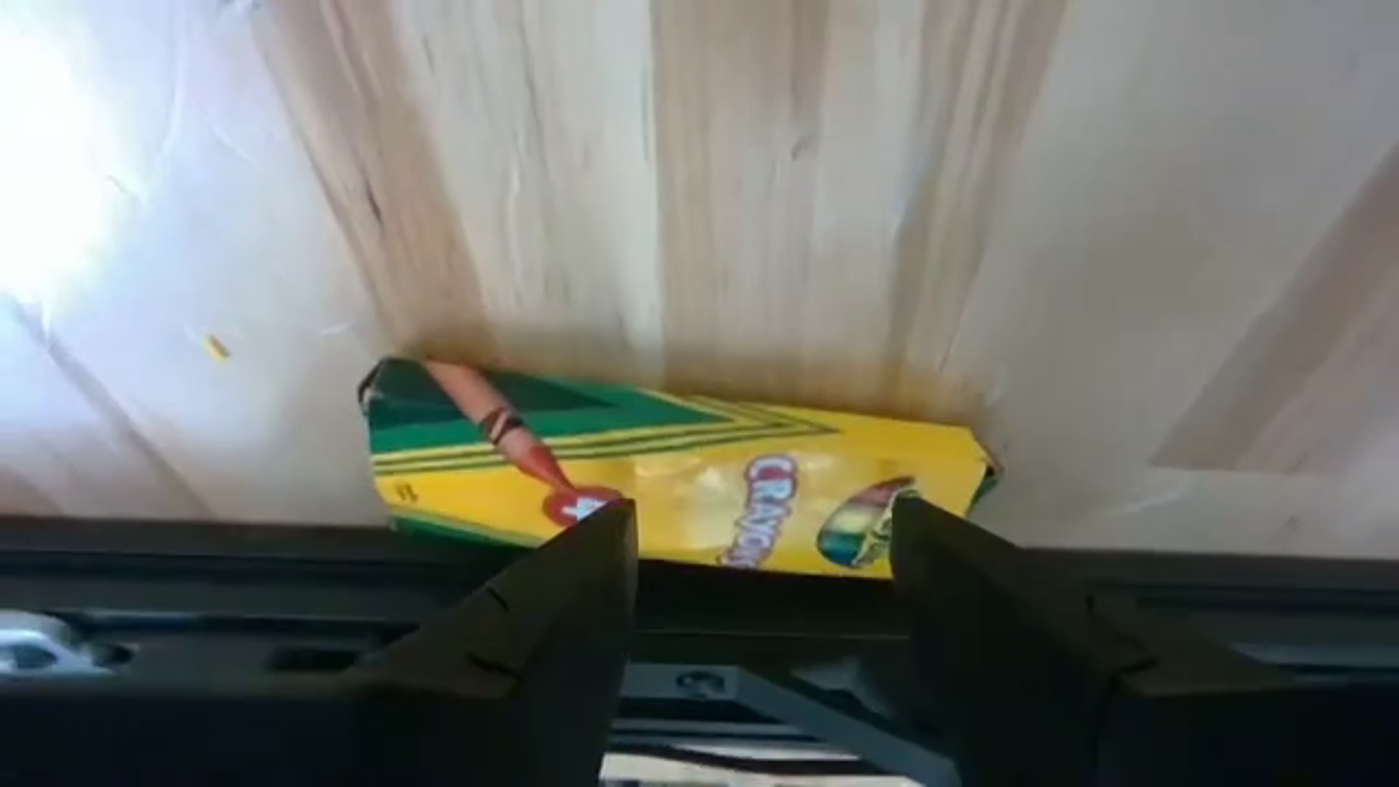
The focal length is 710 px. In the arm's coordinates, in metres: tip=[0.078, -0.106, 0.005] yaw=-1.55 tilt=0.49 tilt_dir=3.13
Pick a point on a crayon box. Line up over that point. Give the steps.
Crayon box: at (680, 473)
Where the gripper would land: (768, 482)
Gap right in the image ≈ -0.014 m
Gap up in the image ≈ 0.002 m
Image right, in the arm's axes = (cos(yaw), sin(yaw)) = (cos(-1.55), sin(-1.55)) = (0.021, -1.000)
Image up, in the arm's axes = (-sin(yaw), cos(yaw)) = (1.000, 0.021)
Move = gap right × image right + gap up × image up = -0.014 × (0.021, -1.000) + 0.002 × (1.000, 0.021) = (0.002, 0.014) m
Goal = tip + move = (0.078, -0.106) + (0.002, 0.014) = (0.080, -0.092) m
Length of the move = √(0.002² + 0.014²) = 0.014 m
Already lined up (within 0.02 m)? 0.014 < 0.02, so yes
